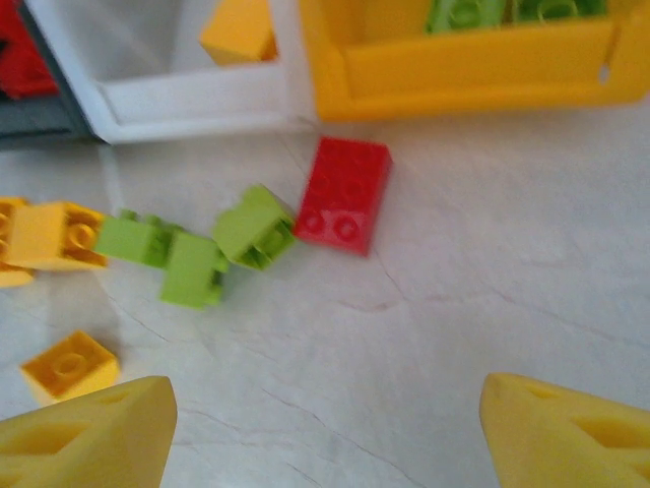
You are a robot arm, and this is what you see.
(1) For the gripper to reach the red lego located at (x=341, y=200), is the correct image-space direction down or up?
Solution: Up
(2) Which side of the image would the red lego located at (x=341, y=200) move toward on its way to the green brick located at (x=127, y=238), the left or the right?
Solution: Left
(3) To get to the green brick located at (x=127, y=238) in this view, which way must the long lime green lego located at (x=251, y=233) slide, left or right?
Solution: Left
